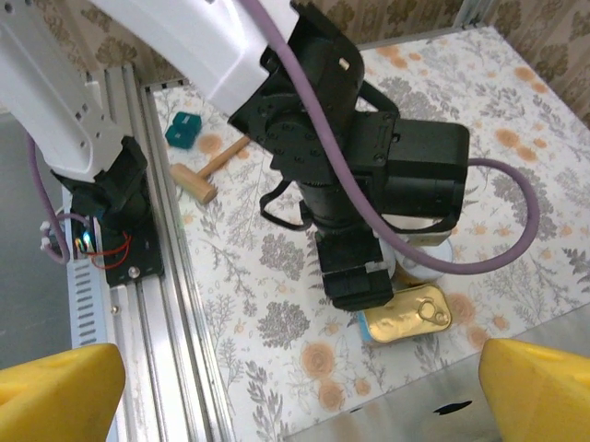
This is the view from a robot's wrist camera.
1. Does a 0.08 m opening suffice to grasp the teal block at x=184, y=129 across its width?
Yes.
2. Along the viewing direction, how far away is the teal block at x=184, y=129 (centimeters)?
55 cm.
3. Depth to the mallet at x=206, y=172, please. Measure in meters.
0.53 m.
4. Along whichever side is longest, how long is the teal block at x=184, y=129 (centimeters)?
6 cm.
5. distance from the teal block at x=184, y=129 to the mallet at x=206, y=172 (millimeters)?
84 mm.
